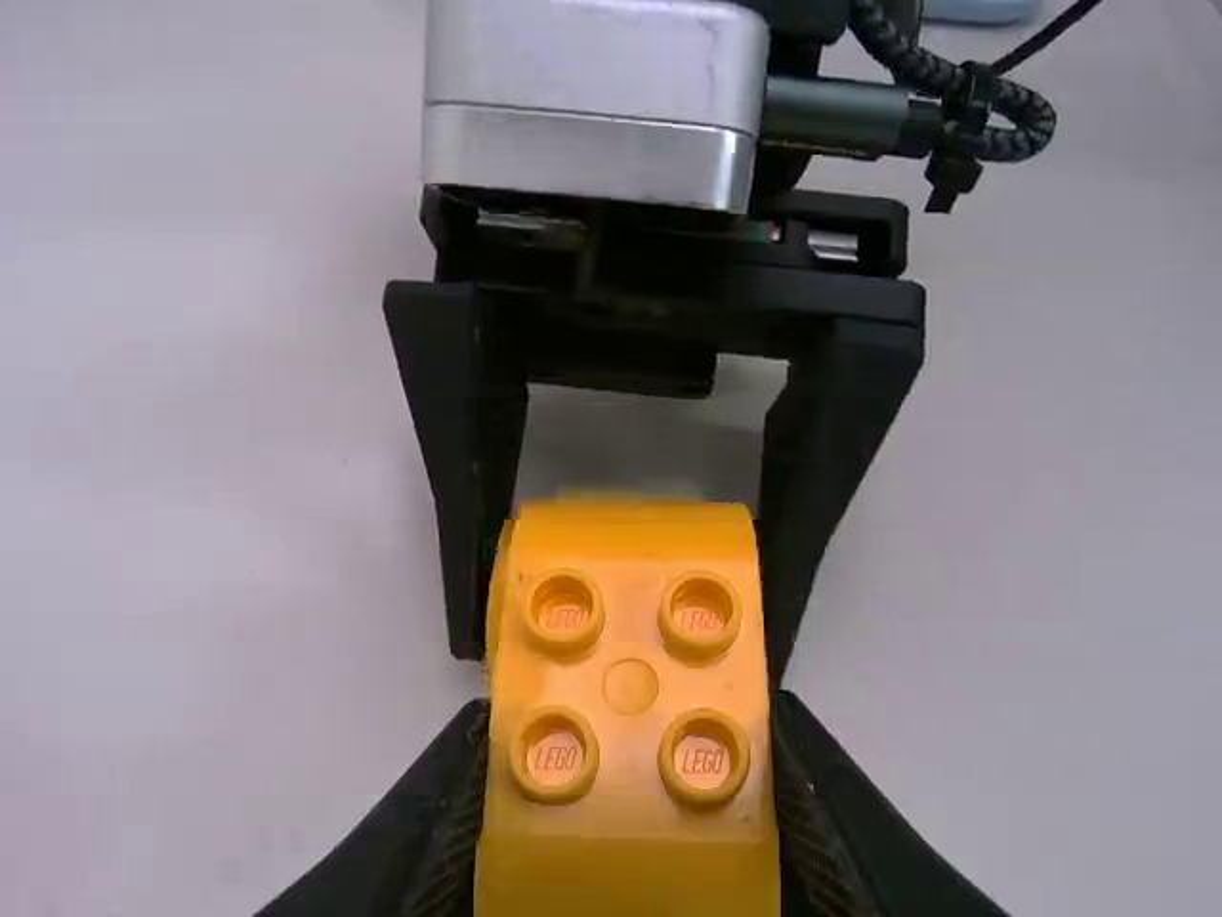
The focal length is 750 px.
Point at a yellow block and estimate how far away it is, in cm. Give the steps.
Position in the image: (631, 658)
Opposite edges: (491, 706), (768, 706)
Size in pixels = 768 - 491 = 277 px
Real size ≈ 3.2 cm
Distance from the camera = focal length * real size / size in pixels = 750 * 3.2 / 277 = 8.7 cm
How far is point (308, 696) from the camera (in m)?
0.172
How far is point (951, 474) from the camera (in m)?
0.215
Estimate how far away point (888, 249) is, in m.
0.151
